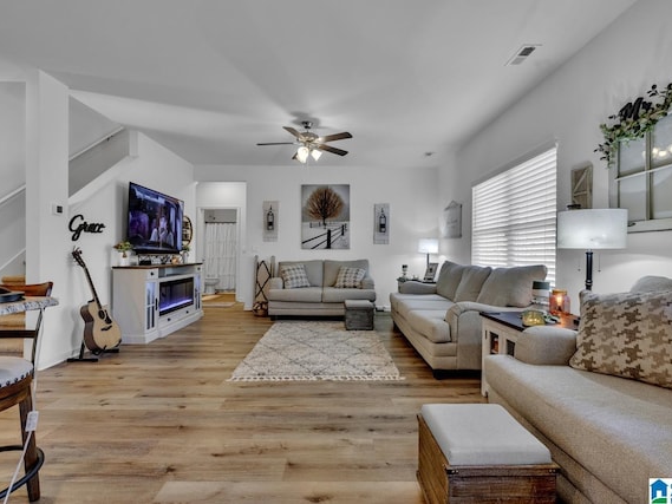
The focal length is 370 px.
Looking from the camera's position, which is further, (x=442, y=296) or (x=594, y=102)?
(x=442, y=296)

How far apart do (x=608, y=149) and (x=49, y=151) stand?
15.1ft

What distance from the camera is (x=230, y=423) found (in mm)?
2353

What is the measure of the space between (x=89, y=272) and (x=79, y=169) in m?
1.84

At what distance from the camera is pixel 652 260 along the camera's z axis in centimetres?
218

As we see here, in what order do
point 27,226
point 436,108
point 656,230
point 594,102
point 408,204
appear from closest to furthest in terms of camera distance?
1. point 656,230
2. point 594,102
3. point 27,226
4. point 436,108
5. point 408,204

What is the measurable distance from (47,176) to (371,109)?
3234mm

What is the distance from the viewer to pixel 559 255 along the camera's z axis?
3.11 m

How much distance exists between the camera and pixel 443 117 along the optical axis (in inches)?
170

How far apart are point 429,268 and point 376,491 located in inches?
187

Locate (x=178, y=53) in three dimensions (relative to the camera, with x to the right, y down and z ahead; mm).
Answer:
(-1256, -1588, 2964)

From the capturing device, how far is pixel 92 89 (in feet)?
12.0

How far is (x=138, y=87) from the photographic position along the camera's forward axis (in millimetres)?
3598

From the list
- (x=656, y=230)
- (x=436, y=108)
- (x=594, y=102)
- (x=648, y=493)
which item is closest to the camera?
(x=648, y=493)

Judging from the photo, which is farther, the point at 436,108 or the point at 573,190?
the point at 436,108

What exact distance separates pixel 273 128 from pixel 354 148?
1.42 m

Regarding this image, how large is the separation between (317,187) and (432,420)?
574cm

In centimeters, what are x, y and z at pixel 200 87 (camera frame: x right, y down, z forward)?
(-131, -159, 358)

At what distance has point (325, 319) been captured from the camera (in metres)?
5.94

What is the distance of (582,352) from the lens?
6.02ft

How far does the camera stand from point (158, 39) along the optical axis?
277 centimetres

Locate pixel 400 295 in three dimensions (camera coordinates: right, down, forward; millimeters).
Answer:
(900, 604, 5097)

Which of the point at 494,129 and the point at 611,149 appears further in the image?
the point at 494,129
